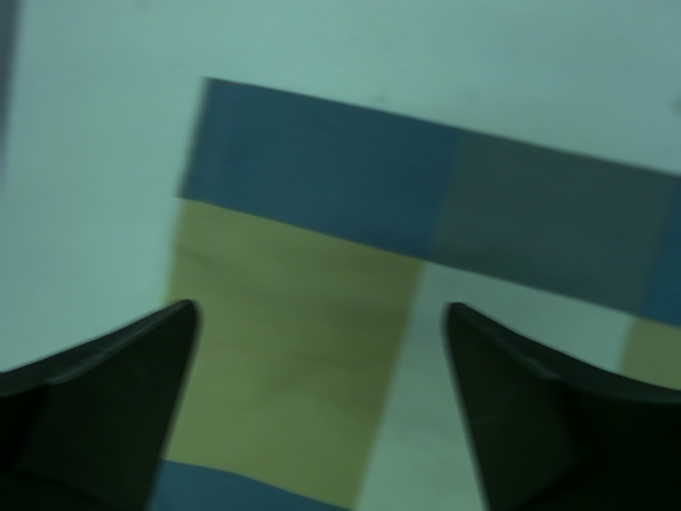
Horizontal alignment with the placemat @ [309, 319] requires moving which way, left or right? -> Left, that's it.
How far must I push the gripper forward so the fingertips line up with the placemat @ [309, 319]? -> About 75 millimeters, forward only.
